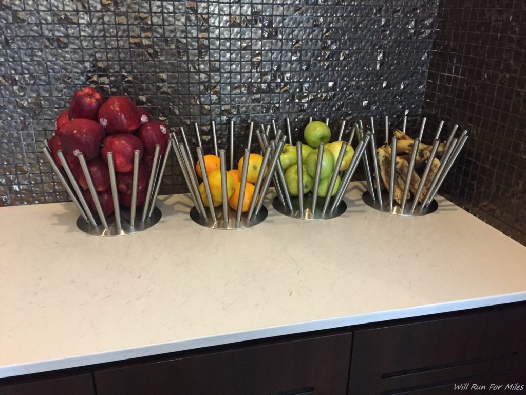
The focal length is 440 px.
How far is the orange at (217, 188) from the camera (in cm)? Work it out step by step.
Edges: (216, 170), (216, 207)
Physical span ≈ 8.2 cm
Apparent span = 207 - 170 = 37 px
Depth = focal length * physical span / apparent span = 440 * 8.2 / 37 = 97.5 cm
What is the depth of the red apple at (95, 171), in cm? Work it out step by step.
Edges: (75, 174), (109, 174)
Physical span ≈ 6.9 cm
Apparent span = 109 - 75 = 34 px
Depth = focal length * physical span / apparent span = 440 * 6.9 / 34 = 89.3 cm
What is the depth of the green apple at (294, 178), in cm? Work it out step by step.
Edges: (296, 164), (296, 196)
Physical span ≈ 7.6 cm
Apparent span = 196 - 164 = 32 px
Depth = focal length * physical span / apparent span = 440 * 7.6 / 32 = 104.5 cm
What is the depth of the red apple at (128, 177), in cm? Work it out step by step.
Edges: (142, 160), (142, 191)
Physical span ≈ 6.6 cm
Apparent span = 191 - 160 = 31 px
Depth = focal length * physical span / apparent span = 440 * 6.6 / 31 = 93.7 cm
